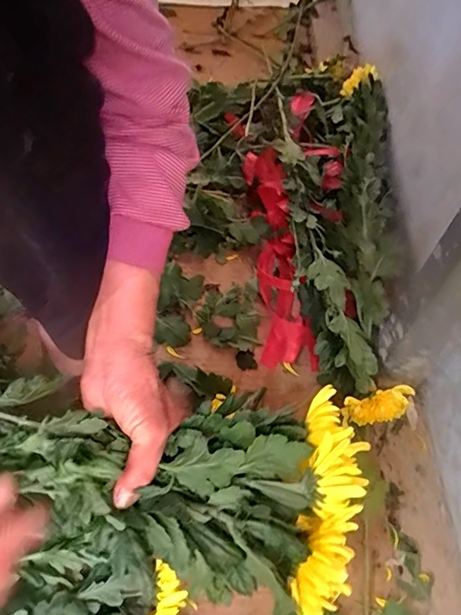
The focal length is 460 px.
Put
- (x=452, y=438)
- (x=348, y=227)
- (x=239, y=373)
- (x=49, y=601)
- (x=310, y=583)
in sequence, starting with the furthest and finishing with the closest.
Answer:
(x=348, y=227), (x=239, y=373), (x=452, y=438), (x=49, y=601), (x=310, y=583)

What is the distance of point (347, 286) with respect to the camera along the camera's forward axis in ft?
1.765

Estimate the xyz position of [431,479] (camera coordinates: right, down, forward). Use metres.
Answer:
(0.216, 0.185, 0.493)

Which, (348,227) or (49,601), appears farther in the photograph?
(348,227)

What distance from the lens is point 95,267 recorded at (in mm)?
340

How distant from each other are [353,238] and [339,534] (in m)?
0.375

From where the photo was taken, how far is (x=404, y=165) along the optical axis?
626 millimetres

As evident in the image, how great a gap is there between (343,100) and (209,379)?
1.530 feet

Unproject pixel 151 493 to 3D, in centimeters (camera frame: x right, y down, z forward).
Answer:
(-5.8, 13.6, 33.4)

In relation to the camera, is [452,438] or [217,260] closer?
[452,438]

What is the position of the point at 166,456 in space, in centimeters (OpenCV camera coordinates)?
(-4.9, 11.3, 34.9)

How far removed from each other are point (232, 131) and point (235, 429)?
519 mm

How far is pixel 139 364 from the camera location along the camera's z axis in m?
0.350

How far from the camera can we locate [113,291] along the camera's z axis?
13.83 inches

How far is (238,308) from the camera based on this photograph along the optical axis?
1.916 ft

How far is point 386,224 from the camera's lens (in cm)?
58.7

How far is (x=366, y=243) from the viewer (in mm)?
559

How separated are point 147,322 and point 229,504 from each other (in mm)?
147

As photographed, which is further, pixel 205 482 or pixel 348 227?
pixel 348 227

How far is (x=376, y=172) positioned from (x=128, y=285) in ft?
1.316

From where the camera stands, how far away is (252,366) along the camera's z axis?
0.551m

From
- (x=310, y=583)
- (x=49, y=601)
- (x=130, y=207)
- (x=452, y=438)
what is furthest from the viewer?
(x=452, y=438)

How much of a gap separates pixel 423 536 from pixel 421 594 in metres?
0.052
